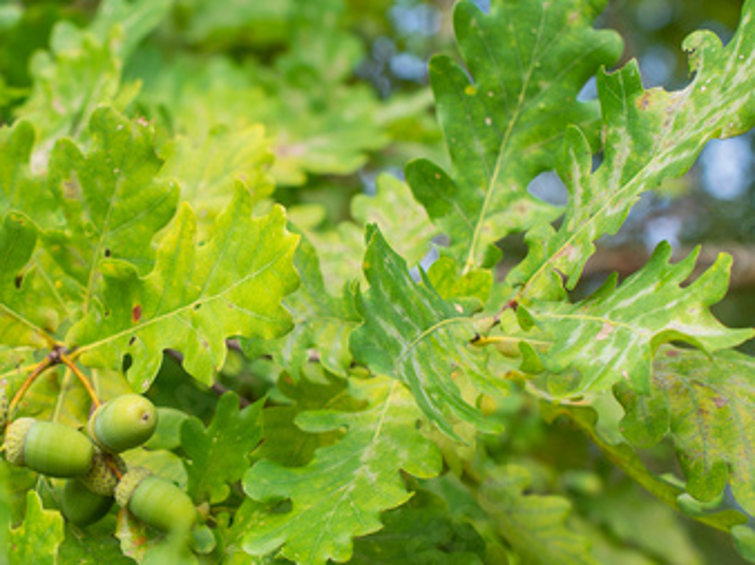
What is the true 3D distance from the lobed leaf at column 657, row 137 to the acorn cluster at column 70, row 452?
6.9 inches
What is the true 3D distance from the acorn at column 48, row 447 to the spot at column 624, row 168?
6.6 inches
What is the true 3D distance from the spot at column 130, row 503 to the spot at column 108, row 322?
1.9 inches
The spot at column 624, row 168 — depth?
16.0 inches
